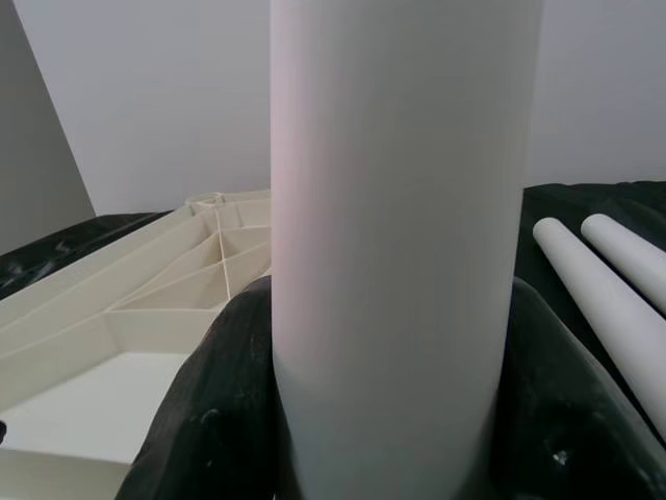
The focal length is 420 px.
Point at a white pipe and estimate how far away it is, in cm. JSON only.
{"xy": [421, 153], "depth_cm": 5.3}
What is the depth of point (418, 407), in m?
0.056
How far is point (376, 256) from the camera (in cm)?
5.4
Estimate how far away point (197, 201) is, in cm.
52.2
